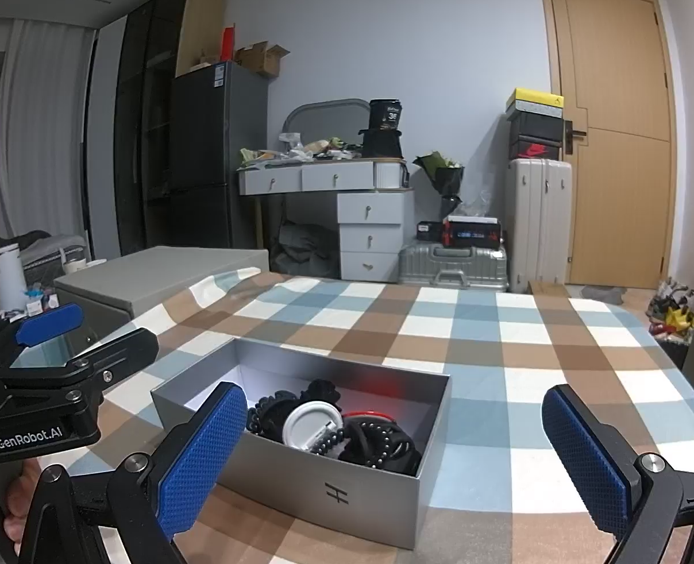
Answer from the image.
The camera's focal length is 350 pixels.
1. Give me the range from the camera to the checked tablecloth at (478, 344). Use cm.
about 39 centimeters
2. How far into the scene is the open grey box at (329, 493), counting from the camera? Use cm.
about 16 centimeters
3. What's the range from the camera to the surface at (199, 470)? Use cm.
about 8 centimeters
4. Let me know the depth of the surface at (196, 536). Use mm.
about 158 millimeters
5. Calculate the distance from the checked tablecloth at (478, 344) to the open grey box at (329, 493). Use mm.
about 285 millimeters
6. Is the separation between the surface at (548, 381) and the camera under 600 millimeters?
yes
